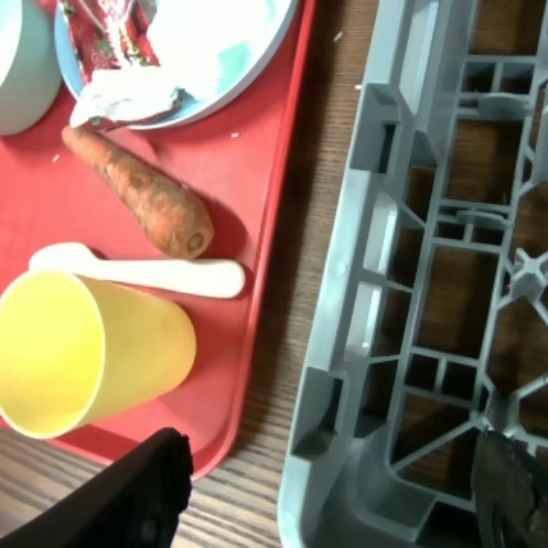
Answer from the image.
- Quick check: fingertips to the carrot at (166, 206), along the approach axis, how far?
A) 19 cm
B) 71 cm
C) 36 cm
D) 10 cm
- A
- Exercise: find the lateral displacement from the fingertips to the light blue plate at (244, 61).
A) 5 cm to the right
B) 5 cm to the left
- B
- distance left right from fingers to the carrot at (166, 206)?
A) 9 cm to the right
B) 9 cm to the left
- B
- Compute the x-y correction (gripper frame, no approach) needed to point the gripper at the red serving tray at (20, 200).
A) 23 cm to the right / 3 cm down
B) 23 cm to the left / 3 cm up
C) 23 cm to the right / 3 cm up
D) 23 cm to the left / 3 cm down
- D
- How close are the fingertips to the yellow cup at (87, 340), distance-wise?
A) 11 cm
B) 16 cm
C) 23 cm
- C
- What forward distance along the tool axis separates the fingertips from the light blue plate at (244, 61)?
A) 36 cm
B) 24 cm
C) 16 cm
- B
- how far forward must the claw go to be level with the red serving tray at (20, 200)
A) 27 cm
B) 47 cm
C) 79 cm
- A
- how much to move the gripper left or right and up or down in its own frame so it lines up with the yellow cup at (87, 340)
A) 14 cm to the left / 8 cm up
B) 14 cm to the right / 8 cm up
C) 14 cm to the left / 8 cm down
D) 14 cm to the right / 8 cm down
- C
